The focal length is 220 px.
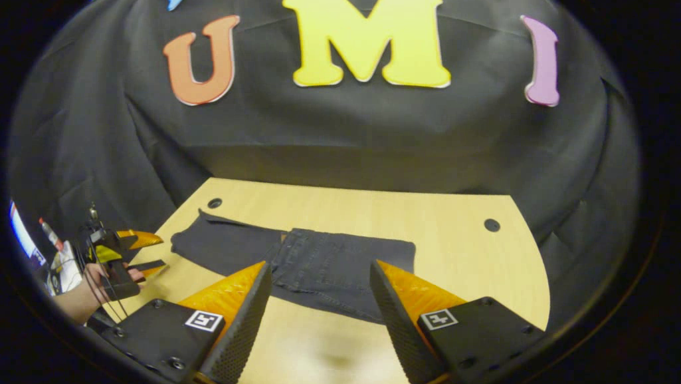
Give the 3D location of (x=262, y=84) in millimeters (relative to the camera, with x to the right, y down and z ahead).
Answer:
(-198, -312, 458)

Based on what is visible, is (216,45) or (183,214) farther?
(183,214)

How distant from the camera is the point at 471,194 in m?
0.582

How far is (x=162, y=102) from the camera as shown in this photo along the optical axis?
538 mm

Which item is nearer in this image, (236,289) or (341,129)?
(236,289)

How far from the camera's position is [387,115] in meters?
0.447

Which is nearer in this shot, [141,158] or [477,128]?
[477,128]

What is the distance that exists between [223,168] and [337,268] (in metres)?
0.584

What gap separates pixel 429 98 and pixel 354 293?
0.474m

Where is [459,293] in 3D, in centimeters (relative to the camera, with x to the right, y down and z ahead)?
(24.7, 23.8, 34.1)

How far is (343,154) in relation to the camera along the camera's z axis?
551 mm

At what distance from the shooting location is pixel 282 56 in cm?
39.9

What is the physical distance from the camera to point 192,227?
0.500 meters

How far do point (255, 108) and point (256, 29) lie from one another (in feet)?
0.841

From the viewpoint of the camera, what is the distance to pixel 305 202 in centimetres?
61.7

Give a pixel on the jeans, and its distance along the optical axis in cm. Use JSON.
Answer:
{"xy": [319, 260], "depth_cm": 40.6}

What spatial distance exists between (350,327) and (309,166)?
48.3 centimetres

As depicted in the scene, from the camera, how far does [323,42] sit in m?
0.359
